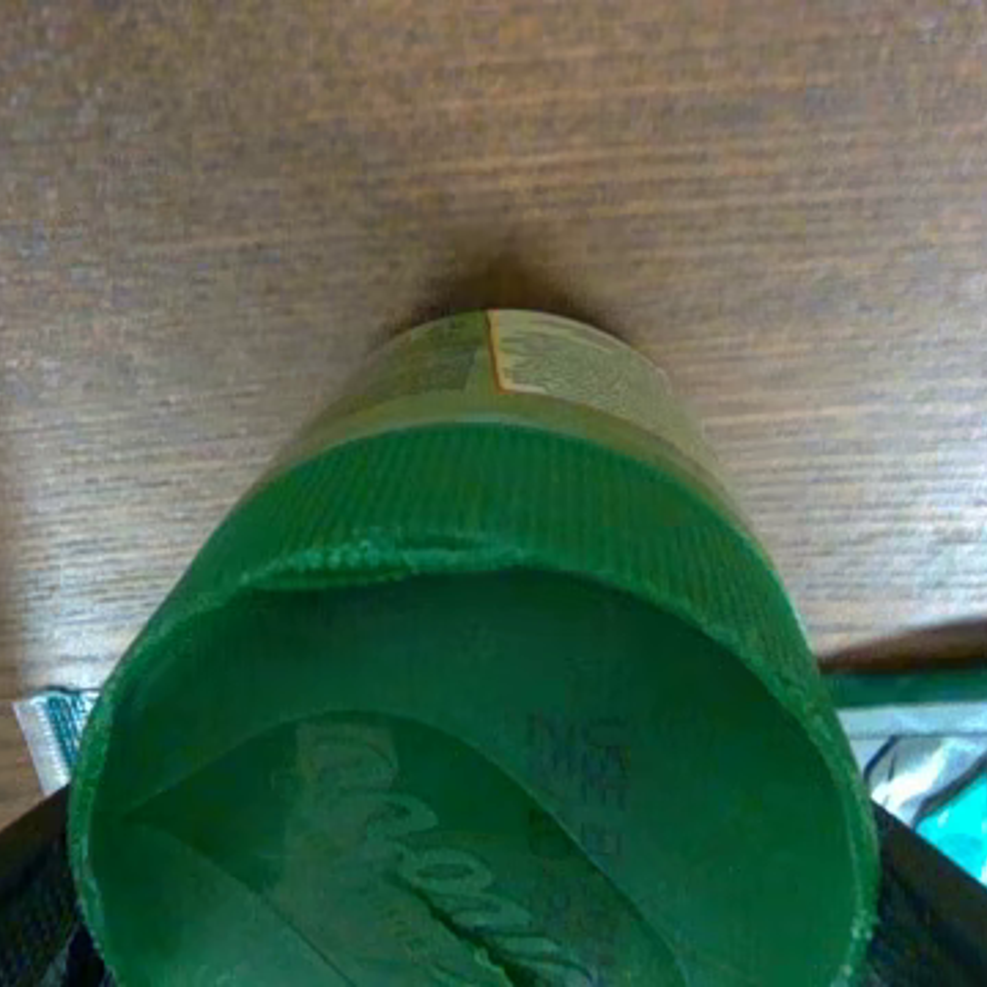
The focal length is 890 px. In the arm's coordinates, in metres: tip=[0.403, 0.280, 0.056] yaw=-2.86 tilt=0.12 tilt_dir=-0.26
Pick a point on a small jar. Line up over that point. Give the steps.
Small jar: pixel (483, 741)
Going straight down, the gripper lands at: (445, 817)
Gap right in the picture ~ 0.004 m
Gap up in the picture ~ 0.017 m
Picture right, in the arm's axes = (cos(yaw), sin(yaw)) = (cos(-2.86), sin(-2.86)) = (-0.961, -0.278)
Picture up, in the arm's axes = (-sin(yaw), cos(yaw)) = (0.278, -0.961)
Move = gap right * picture right + gap up * picture up = 0.004 * (-0.961, -0.278) + 0.017 * (0.278, -0.961) = (0.001, -0.017) m
Goal = tip + move = (0.403, 0.280) + (0.001, -0.017) = (0.404, 0.263) m
Distance to move = sqrt(0.001**2 + (-0.017)**2) = 0.017 m
Lined up before the move (within 0.02 m)? 0.017 < 0.02, so yes
